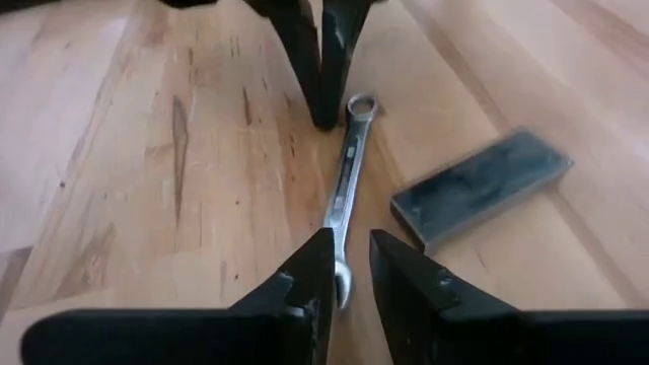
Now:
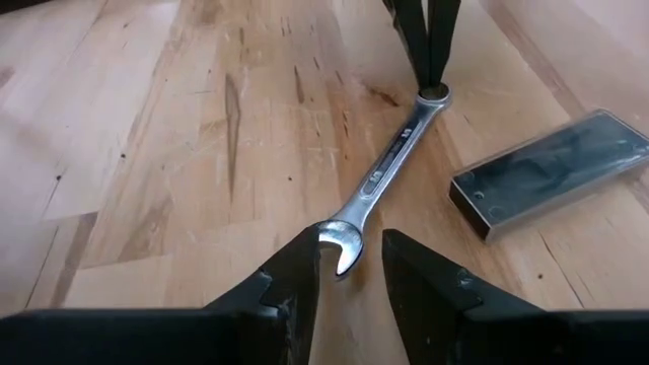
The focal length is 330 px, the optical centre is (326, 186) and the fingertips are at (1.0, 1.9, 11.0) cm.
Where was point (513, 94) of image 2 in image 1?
[449, 112]
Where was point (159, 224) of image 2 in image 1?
[100, 256]
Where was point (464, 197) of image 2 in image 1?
[402, 215]
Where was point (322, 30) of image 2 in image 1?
[271, 51]
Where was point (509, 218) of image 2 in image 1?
[443, 232]
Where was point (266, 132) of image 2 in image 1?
[213, 155]
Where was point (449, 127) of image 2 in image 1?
[390, 145]
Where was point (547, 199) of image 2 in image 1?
[477, 212]
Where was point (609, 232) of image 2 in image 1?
[533, 241]
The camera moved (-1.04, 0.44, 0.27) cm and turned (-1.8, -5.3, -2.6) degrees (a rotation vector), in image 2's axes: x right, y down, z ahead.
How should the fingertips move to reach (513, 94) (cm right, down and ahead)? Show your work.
In image 1: (449, 112)
Lens distortion: small, but the point shifts too little to triangulate reliably
Depth by eye ≈ 15.4 cm
Right of the camera = (x − centre x) × depth / focal length = (513 − 326) × 15.4 / 330 = 8.7 cm
Down from the camera = (y − centre y) × depth / focal length = (94 − 186) × 15.4 / 330 = -4.3 cm
Offset = (right, down, depth) − fingertips = (8.7, -4.3, 15.4) − (1.0, 1.9, 11.0) = (7.7, -6.2, 4.4) cm
If I closed now, would that point be between the fingertips? no
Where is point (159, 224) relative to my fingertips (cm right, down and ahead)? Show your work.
In image 1: (100, 256)
Lens distortion: small, but the point shifts too little to triangulate reliably
Depth by eye ≈ 15.1 cm
Right of the camera = (x − centre x) × depth / focal length = (159 − 326) × 15.1 / 330 = -7.6 cm
Down from the camera = (y − centre y) × depth / focal length = (224 − 186) × 15.1 / 330 = 1.7 cm
Offset = (right, down, depth) − fingertips = (-7.6, 1.7, 15.1) − (1.0, 1.9, 11.0) = (-8.6, -0.2, 4.1) cm
If I closed now, would that point be between the fingertips? no
